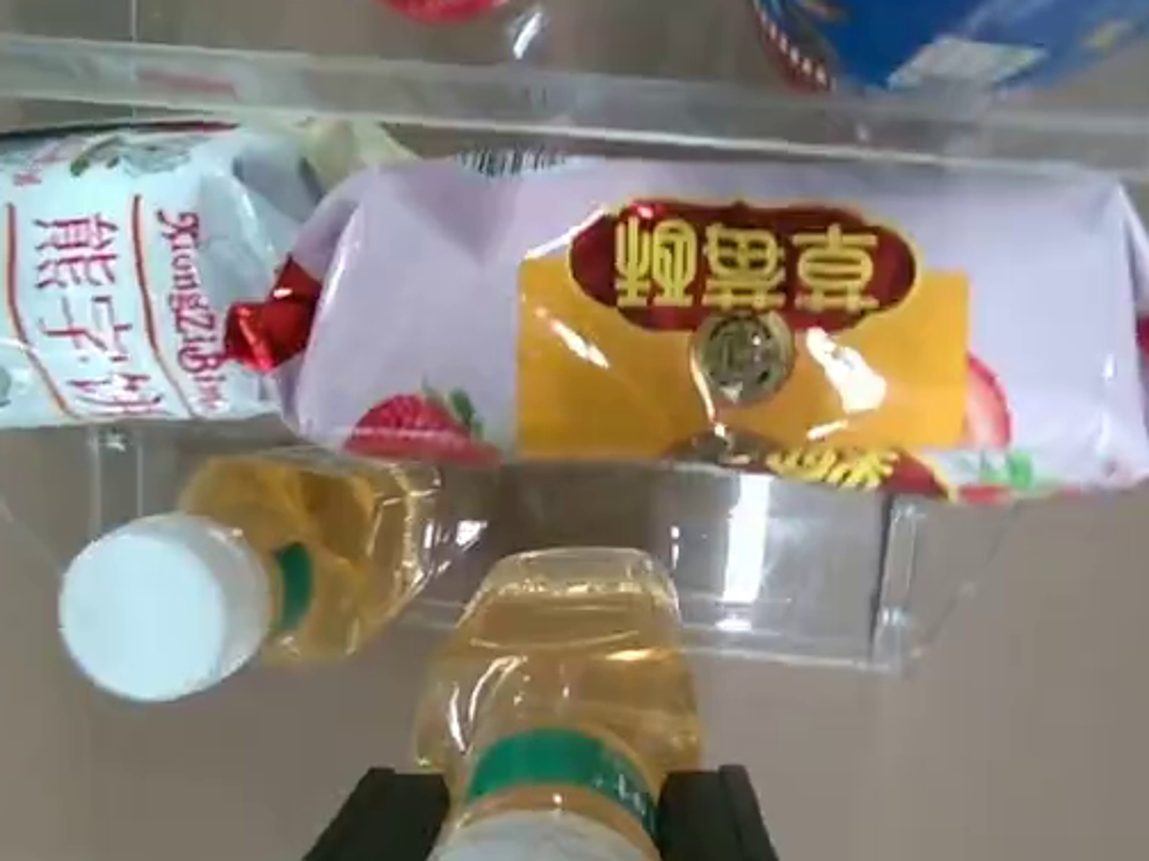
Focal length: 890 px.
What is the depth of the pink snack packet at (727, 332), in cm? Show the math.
Actual span ≈ 5.6 cm
Opposite edges: (721, 464), (736, 165)
Apparent span = sqrt((736 - 721)^2 + (464 - 165)^2) = 299 px
Distance = focal length * actual span / apparent span = 890 * 5.6 / 299 = 16.7 cm
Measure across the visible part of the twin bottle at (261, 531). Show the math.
Actual span ≈ 6.1 cm
Opposite edges: (244, 458), (293, 665)
Apparent span = sqrt((293 - 244)^2 + (665 - 458)^2) = 213 px
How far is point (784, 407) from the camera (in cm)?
16.1
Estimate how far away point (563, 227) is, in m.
0.16
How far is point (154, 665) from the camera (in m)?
0.19
